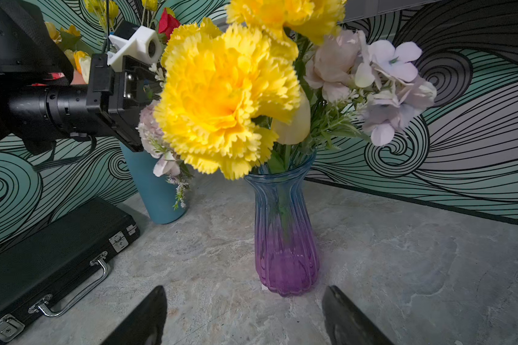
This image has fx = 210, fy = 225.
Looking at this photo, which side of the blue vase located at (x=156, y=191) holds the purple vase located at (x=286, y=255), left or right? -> right
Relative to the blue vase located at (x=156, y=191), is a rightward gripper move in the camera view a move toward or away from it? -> away from
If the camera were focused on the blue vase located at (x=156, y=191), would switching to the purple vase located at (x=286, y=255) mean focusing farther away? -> no
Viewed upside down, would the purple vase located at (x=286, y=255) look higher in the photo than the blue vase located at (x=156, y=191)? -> yes
